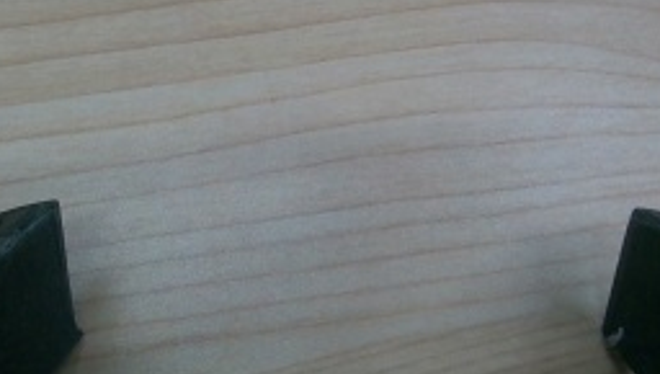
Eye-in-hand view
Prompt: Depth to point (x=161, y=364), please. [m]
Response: 0.089 m

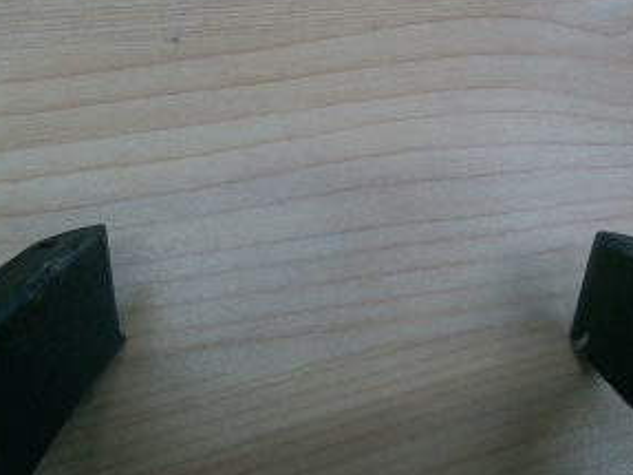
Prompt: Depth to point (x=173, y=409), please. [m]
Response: 0.088 m

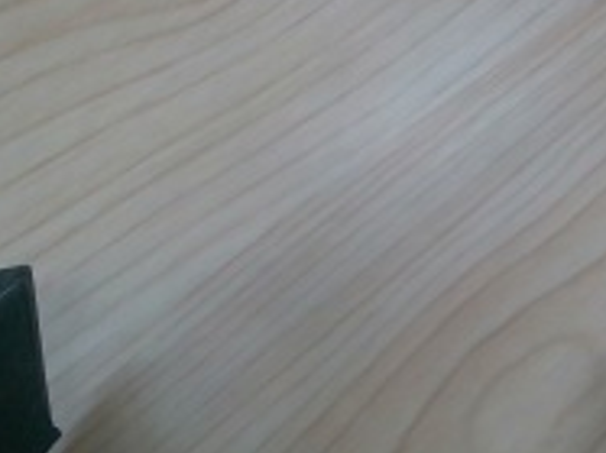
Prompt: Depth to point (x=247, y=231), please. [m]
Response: 0.115 m

